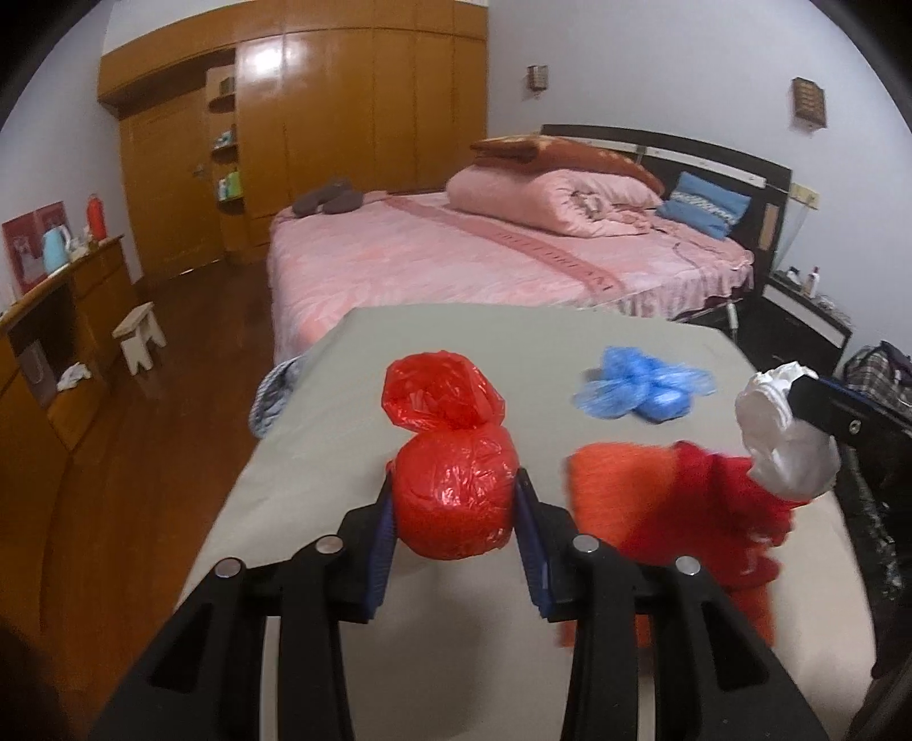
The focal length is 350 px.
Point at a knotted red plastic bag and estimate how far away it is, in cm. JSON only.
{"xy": [454, 474], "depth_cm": 10.4}
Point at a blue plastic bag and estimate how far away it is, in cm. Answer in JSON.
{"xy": [634, 382], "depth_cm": 28.2}
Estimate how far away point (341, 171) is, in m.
2.44
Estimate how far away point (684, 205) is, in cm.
131.1
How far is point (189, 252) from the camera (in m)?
2.44
